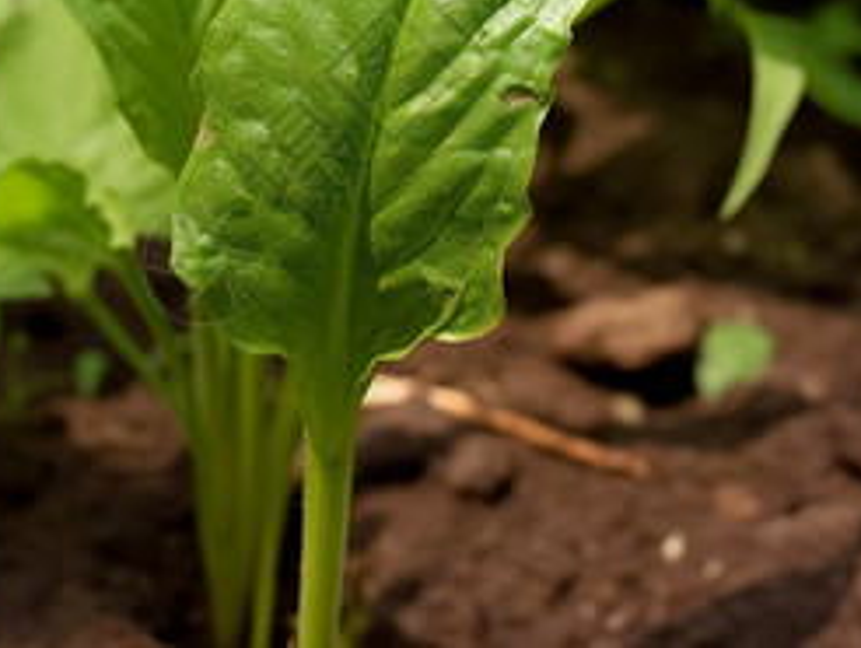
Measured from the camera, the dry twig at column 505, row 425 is 59 centimetres away.
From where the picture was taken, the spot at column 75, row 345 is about 62 centimetres away.
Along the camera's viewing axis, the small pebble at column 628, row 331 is 61 centimetres out.
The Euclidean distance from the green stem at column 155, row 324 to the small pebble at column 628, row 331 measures 13 centimetres.
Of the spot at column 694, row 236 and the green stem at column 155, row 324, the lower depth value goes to the green stem at column 155, row 324.
